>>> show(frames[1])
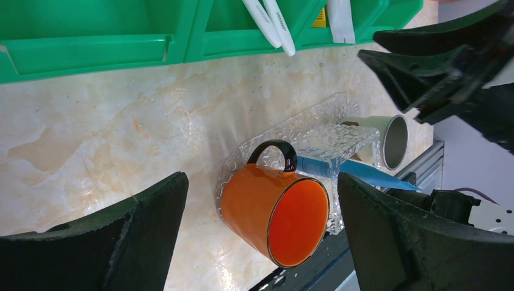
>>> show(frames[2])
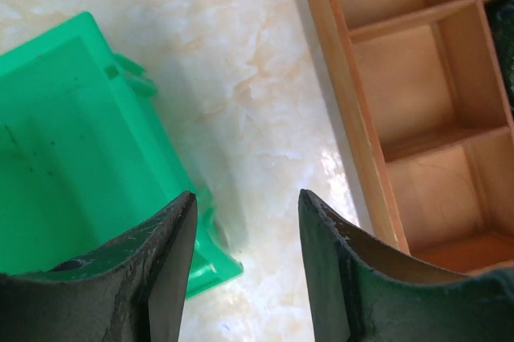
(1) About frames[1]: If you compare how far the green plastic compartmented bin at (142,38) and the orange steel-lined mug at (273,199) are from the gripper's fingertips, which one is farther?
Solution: green plastic compartmented bin
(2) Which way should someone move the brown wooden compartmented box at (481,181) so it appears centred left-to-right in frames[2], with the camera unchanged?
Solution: left
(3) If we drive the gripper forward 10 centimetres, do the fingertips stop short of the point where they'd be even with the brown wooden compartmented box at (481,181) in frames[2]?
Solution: no
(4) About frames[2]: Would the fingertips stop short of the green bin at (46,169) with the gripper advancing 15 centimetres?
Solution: no
